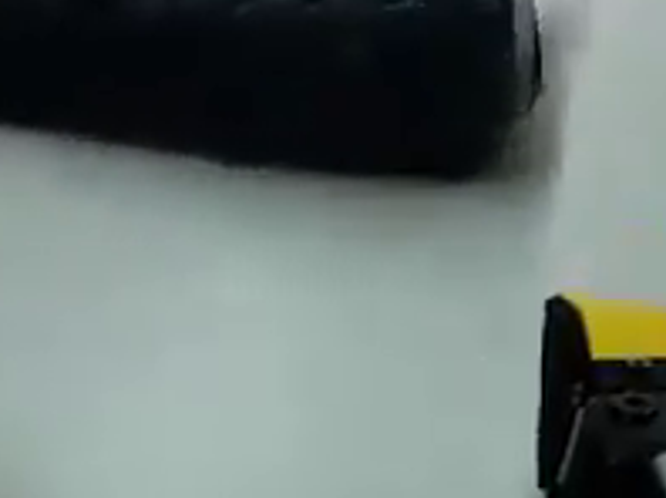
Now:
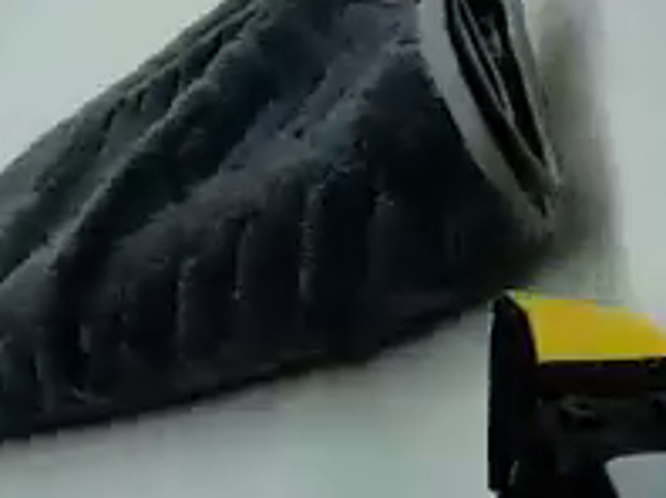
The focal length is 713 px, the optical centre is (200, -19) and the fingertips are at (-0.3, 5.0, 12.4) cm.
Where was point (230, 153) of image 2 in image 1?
out of view
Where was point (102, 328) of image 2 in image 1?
[121, 28]
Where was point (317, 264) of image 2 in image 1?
[361, 64]
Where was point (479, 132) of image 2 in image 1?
[526, 44]
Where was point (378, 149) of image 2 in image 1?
[450, 4]
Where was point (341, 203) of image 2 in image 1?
[403, 28]
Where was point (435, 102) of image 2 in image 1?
out of view
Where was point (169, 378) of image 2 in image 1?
[144, 107]
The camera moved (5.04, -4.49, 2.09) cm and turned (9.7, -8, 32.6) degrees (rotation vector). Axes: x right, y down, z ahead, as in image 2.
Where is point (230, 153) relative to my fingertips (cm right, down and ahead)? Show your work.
In image 1: out of view, so can't triangulate
Depth by eye ≈ 19.1 cm
Right of the camera = (x - centre x) × depth / focal length = (230 - 200) × 19.1 / 713 = 0.8 cm
Down from the camera = (y - centre y) × depth / focal length = (153 - (-19)) × 19.1 / 713 = 4.6 cm
From the fingertips = (right, down, depth) - fingertips = (0.8, 4.6, 19.1) - (-0.3, 5.0, 12.4) = (1.1, -0.4, 6.7) cm
Between the fingers? no
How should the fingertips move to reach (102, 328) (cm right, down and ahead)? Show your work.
In image 1: (121, 28)
Lens distortion: noticeable, but triangulation still works here
With the camera's turn undone = (121, 28) rotated by (-9.7, 8, -32.6) degrees = (288, 154)
Disparity in x = 288 - 102 = 186 px
Pixels from centre = 288 - 200 = 88 px
Depth = (focal length × move right - pixels from centre × move ahead) / disparity = (713 × 5.04 - 88 × 2.09) / 186 = (3593.52 - 183.92) / 186 = 3409.6 / 186 = 18.3 cm
Right of the camera ≈ -2.8 cm
Down from the camera ≈ 9.8 cm
From the fingertips = (right, down, depth) - fingertips = (-2.8, 9.8, 18.3) - (-0.3, 5.0, 12.4) = (-2.5, 4.8, 5.9) cm
Between the fingers? no
